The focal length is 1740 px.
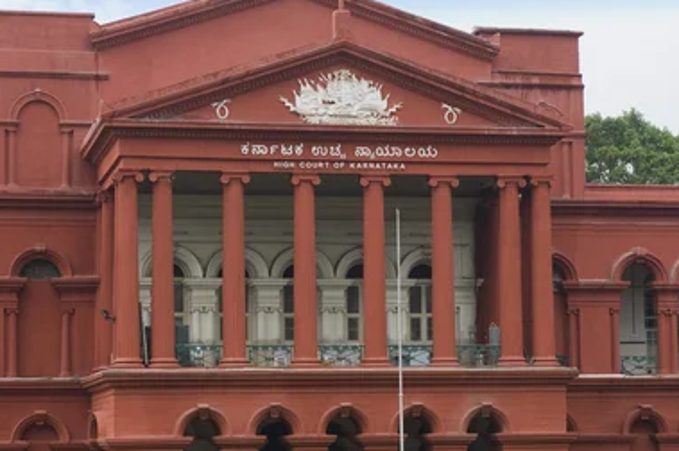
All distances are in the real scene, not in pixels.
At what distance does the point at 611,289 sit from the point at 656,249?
192 centimetres

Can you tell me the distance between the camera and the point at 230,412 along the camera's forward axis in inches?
1704

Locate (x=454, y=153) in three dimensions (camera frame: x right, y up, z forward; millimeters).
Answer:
(2980, 1885, 45343)

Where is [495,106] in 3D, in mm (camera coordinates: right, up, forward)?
(4051, 3096, 45361)

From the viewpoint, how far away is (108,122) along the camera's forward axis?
43.5m

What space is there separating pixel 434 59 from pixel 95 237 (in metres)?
11.0

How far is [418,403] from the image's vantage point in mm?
44163

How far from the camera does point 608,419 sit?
4977cm

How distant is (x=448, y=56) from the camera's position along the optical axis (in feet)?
167

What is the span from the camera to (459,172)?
45.4 m

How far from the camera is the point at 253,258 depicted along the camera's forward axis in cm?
4838

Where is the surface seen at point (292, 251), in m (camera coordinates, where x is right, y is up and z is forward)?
(-1.28, -0.72, 48.06)

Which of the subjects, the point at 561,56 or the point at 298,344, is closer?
the point at 298,344

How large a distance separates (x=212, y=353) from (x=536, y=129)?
10252mm

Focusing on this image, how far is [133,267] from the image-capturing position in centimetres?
4339

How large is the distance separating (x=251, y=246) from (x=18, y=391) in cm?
748

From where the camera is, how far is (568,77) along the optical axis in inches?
2036

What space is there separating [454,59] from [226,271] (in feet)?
36.9

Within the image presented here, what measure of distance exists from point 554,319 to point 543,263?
420 centimetres
